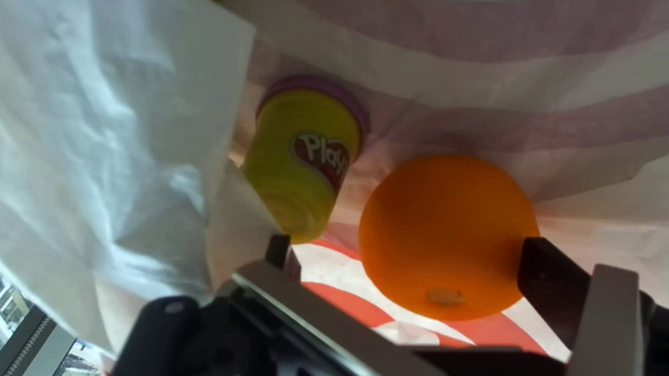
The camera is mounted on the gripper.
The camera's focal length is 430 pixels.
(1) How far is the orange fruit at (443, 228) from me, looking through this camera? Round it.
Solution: 6 in
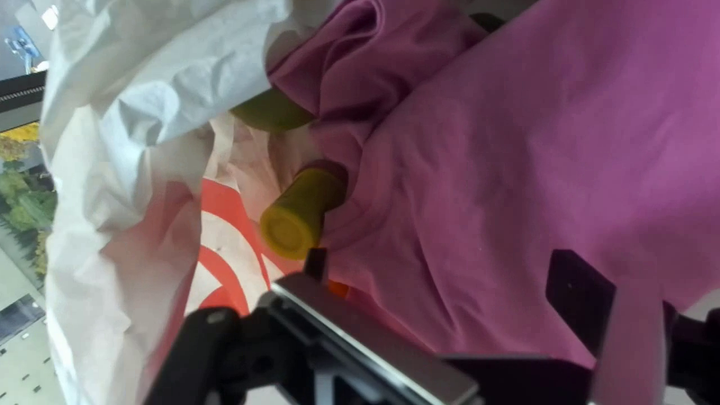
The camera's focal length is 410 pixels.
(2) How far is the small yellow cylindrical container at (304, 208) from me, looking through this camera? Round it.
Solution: 10 in
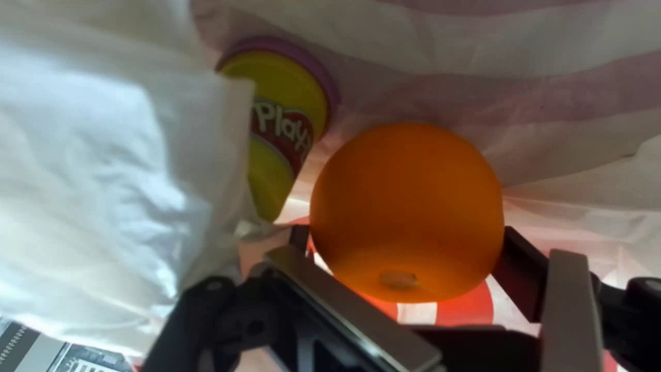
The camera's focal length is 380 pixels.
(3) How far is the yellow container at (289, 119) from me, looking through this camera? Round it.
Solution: 5 in
